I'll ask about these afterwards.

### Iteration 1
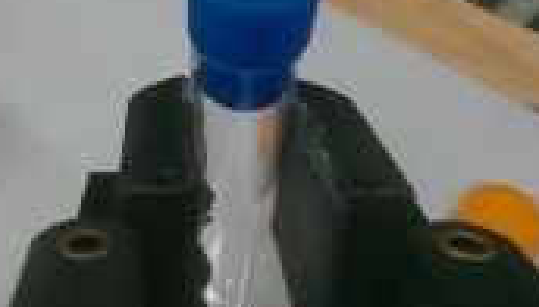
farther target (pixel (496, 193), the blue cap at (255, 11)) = pixel (496, 193)
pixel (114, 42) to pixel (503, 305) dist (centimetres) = 32.7
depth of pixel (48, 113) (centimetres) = 32.4
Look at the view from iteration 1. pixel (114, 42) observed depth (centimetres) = 36.6
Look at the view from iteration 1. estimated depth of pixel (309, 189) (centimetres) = 8.5

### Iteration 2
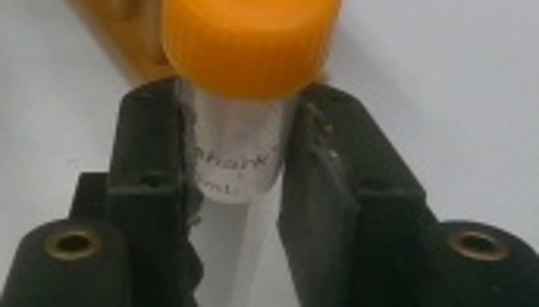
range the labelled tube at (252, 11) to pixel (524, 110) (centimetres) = 27.0
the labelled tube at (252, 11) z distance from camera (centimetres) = 6.0
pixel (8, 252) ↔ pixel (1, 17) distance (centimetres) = 12.3
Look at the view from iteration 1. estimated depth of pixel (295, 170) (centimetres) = 8.9
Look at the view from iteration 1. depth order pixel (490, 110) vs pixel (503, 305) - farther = pixel (490, 110)
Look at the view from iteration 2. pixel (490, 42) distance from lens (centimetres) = 33.0
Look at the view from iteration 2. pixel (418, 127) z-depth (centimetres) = 29.4
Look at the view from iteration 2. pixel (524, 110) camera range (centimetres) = 30.7
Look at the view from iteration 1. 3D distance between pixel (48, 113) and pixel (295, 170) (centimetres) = 26.1
